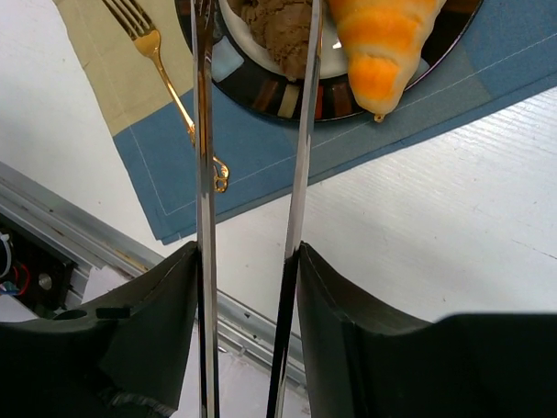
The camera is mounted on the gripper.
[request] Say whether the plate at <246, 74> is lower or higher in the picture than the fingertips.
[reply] Higher.
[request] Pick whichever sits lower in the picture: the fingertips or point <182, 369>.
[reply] Point <182, 369>.
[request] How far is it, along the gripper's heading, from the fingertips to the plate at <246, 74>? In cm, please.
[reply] 17.6
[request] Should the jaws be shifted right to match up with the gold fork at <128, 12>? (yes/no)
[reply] No.
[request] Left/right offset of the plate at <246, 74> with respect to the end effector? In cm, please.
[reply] left by 0.8
